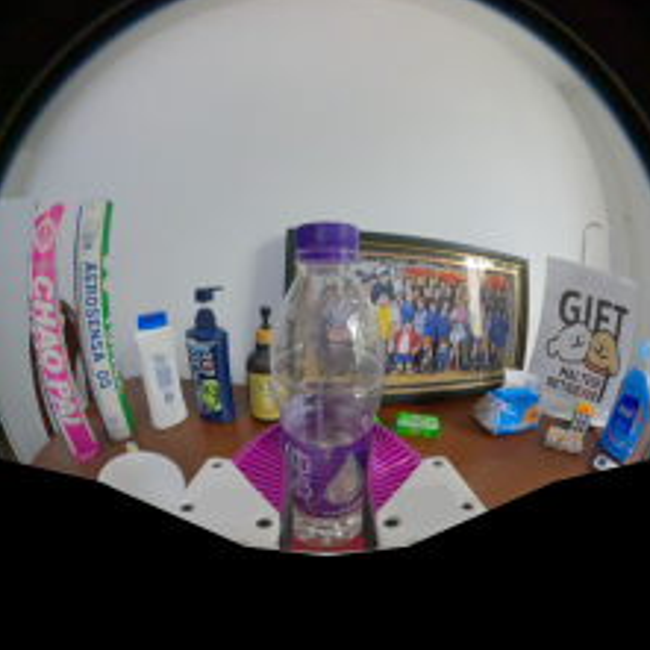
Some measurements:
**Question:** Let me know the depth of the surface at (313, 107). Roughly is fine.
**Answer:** 18 inches

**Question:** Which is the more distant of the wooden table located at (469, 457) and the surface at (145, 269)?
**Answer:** the surface at (145, 269)

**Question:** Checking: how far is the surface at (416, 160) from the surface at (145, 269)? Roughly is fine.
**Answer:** 28 inches

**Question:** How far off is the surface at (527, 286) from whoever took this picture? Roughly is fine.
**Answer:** 20 inches

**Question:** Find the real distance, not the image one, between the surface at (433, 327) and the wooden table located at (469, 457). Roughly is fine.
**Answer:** 11 inches

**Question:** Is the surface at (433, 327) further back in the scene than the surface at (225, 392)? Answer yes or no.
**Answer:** yes

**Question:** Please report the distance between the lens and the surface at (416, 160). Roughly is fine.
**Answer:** 19 inches

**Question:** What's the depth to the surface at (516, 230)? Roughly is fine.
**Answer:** 21 inches

